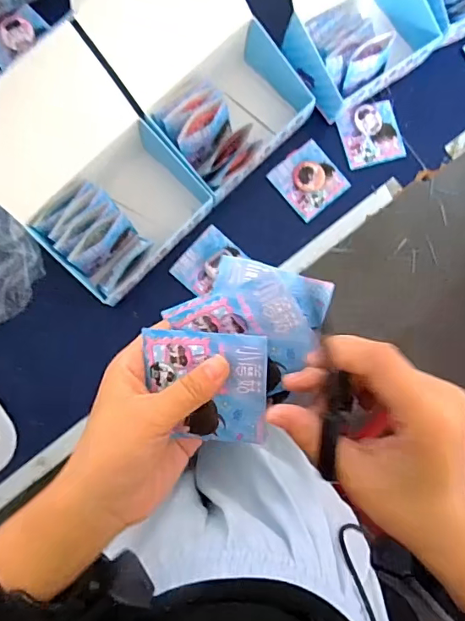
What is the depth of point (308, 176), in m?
0.529
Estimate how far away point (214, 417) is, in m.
0.268
